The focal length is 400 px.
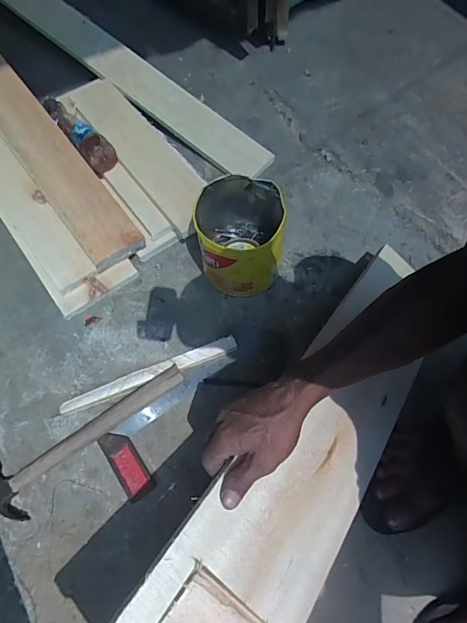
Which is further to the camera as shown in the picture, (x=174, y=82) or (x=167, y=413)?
(x=174, y=82)

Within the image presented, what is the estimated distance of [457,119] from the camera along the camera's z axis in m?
0.835

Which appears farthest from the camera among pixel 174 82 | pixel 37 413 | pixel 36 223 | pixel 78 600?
pixel 174 82

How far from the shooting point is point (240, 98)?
0.924m

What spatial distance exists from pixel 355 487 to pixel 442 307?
0.231 meters

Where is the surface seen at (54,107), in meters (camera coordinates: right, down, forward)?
(-0.356, -0.407, 0.802)

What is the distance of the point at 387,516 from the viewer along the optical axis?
0.565m

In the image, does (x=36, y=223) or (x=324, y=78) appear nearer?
(x=36, y=223)

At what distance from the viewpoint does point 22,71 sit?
3.671 feet

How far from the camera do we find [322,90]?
905mm

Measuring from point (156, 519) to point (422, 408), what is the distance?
16.59 inches

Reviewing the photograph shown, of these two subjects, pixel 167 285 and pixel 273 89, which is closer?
pixel 167 285

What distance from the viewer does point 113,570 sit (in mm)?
562

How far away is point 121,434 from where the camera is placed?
2.081 ft

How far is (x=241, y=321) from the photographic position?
707 millimetres

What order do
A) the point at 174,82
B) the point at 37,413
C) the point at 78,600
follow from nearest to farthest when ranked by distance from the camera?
the point at 78,600
the point at 37,413
the point at 174,82

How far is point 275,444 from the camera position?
391 millimetres

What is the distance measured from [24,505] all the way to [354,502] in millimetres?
473

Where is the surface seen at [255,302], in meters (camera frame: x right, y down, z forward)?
(0.039, -0.015, 0.719)

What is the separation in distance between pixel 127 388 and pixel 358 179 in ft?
1.984

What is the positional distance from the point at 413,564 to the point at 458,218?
0.596m

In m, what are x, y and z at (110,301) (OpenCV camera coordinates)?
(-0.221, -0.019, 0.728)

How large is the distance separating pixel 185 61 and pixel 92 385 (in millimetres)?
774
